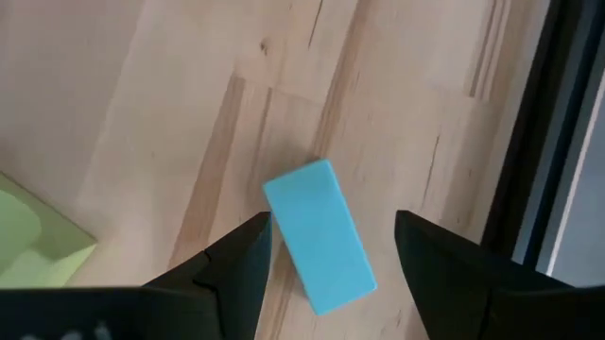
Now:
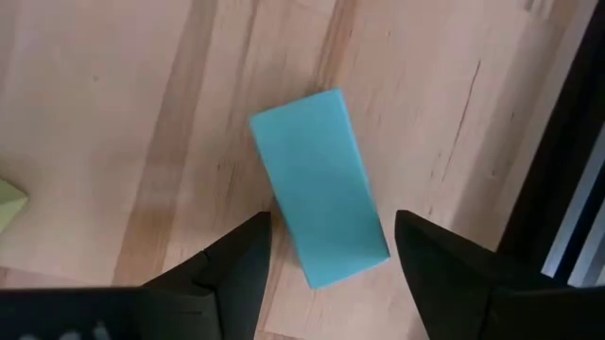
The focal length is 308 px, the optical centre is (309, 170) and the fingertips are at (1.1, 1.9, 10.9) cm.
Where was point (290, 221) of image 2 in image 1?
[295, 258]
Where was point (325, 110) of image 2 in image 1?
[319, 177]
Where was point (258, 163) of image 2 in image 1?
[270, 215]
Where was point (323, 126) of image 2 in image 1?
[319, 188]
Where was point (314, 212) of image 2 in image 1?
[314, 253]
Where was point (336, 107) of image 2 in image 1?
[327, 174]
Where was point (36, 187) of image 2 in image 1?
[103, 233]
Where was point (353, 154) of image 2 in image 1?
[341, 208]
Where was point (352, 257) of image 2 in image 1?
[345, 287]
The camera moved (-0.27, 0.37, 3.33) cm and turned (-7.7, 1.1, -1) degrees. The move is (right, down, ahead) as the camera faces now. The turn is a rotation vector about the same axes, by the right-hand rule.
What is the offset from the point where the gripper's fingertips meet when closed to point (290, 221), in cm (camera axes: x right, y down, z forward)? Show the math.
Match in image 1: (295, 258)
Lens distortion: small
Without the rotation = (295, 258) rotated by (7.7, -1.1, 1) degrees = (288, 214)
Disparity in y = 214 - 221 = -7 px, too small to triangulate
Depth ≈ 9.6 cm
Right of the camera = (x - centre x) · depth / focal length = (290 - 309) · 9.6 / 308 = -0.6 cm
Down from the camera = (y - centre y) · depth / focal length = (221 - 170) · 9.6 / 308 = 1.6 cm
Offset = (right, down, depth) - fingertips = (-0.6, 1.6, 9.6) - (1.1, 1.9, 10.9) = (-1.7, -0.3, -1.3) cm
Between the fingers? yes
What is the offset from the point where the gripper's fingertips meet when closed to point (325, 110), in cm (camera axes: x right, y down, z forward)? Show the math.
Match in image 1: (319, 177)
Lens distortion: small
Without the rotation = (319, 177) rotated by (7.7, -1.1, 1) degrees = (313, 136)
Disparity in y = 136 - 110 = 26 px
Pixels from centre = 136 - 170 = -34 px
Depth = (focal length · move down - pixels from centre · move ahead) / disparity = (308 · 0.37 - (-34) · 3.33) / 26 = (113.96 - (-113.22)) / 26 = 227.18 / 26 = 8.7 cm
Right of the camera = (x - centre x) · depth / focal length = (325 - 309) · 8.7 / 308 = 0.5 cm
Down from the camera = (y - centre y) · depth / focal length = (110 - 170) · 8.7 / 308 = -1.7 cm
Offset = (right, down, depth) - fingertips = (0.5, -1.7, 8.7) - (1.1, 1.9, 10.9) = (-0.6, -3.6, -2.2) cm
Between the fingers? no
